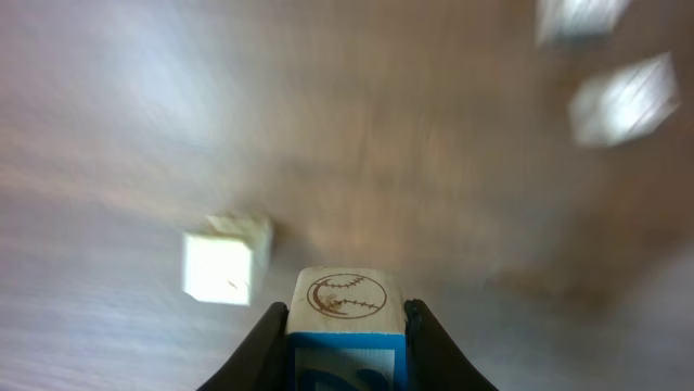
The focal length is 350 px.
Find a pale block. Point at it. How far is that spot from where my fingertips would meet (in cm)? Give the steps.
Where the fingertips would meet: pixel (344, 321), depth ~ 9.5 cm
Pale block: pixel (345, 322), depth ~ 8.0 cm
Ahead = object depth - fingertip depth = 8.0 - 9.5 = -1.5 cm
Right of the fingertips ~ 0.0 cm
Down from the fingertips ~ -0.5 cm
Distance = sqrt(ahead**2 + right**2 + down**2) = sqrt((-1.5)**2 + 0.0**2 + (-0.5)**2) = 1.6 cm
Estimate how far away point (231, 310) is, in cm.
23.7
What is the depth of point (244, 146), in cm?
22.1
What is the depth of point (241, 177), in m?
0.224
